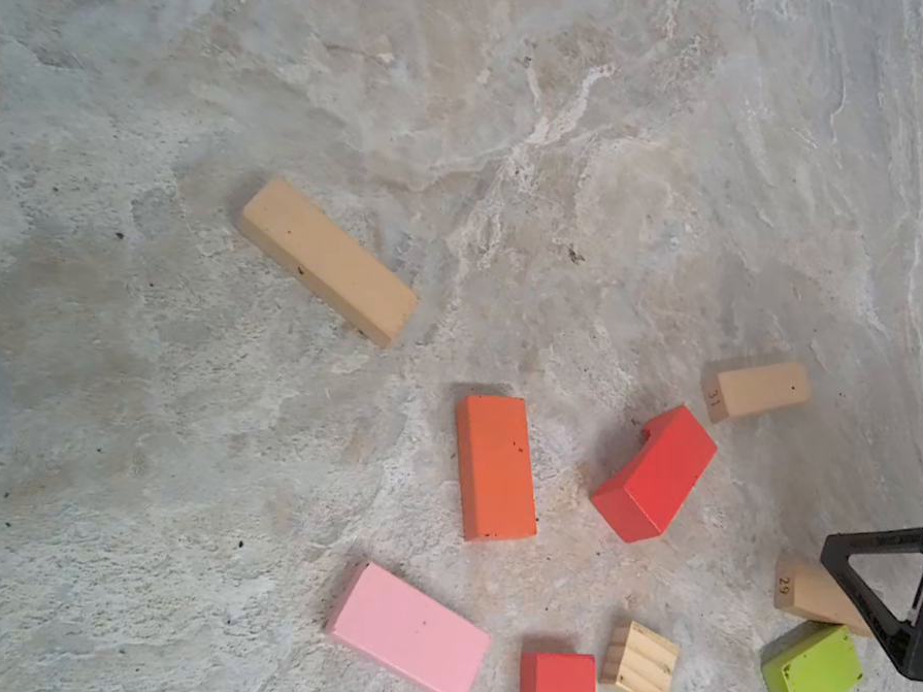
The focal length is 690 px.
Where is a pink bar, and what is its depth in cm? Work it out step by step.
Location: (387, 621)
Edge pixels: (346, 595), (477, 671)
Size in pixels = sqrt((477 - 346)^2 + (671 - 595)^2) = 151 px
Actual size ≈ 6.0 cm
Depth = focal length * actual size / size in pixels = 690 * 6.0 / 151 = 27.4 cm
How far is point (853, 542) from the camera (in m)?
0.353
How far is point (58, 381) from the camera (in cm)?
24.6
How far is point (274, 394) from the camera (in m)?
0.283
